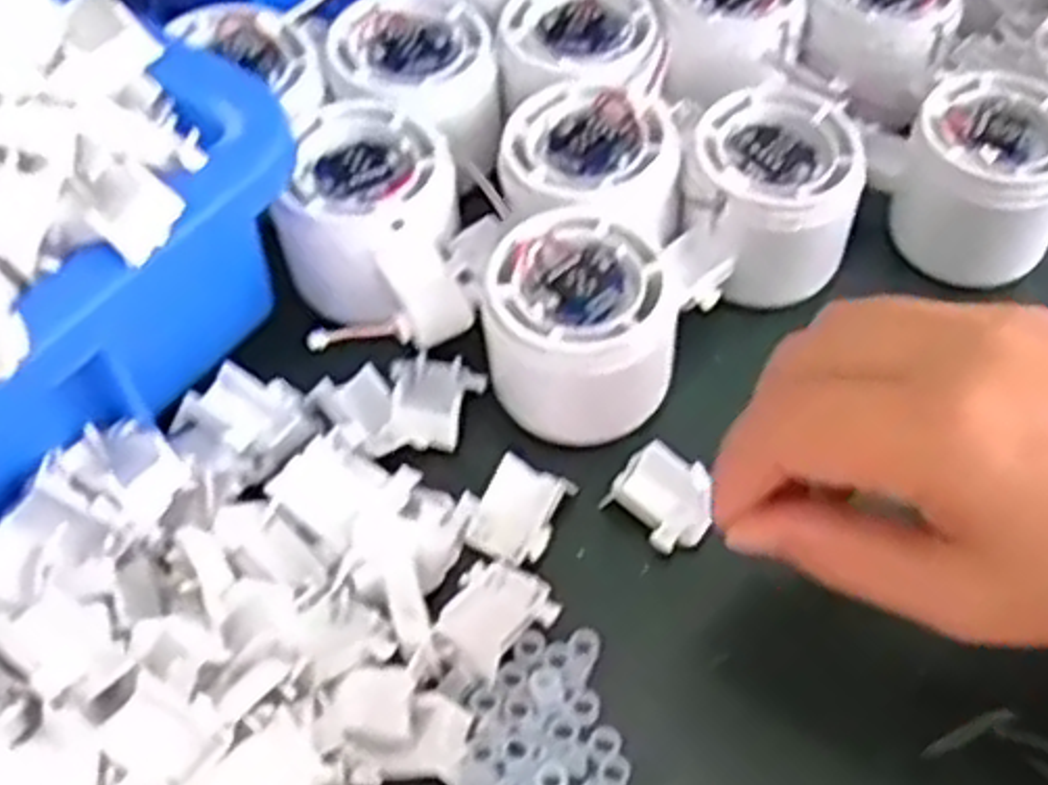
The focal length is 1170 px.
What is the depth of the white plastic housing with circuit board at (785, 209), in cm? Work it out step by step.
Edges: (770, 82), (770, 311)
Actual size ≈ 7.8 cm
Apparent size = 311 - 82 = 229 px
Depth = focal length · actual size / apparent size = 1170 · 7.8 / 229 = 39.9 cm
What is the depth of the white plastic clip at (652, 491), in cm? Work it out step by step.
Edges: (628, 461), (707, 534)
Actual size ≈ 3.3 cm
Apparent size = √((707 - 628)² + (534 - 461)²) = 108 px
Depth = focal length · actual size / apparent size = 1170 · 3.3 / 108 = 35.8 cm
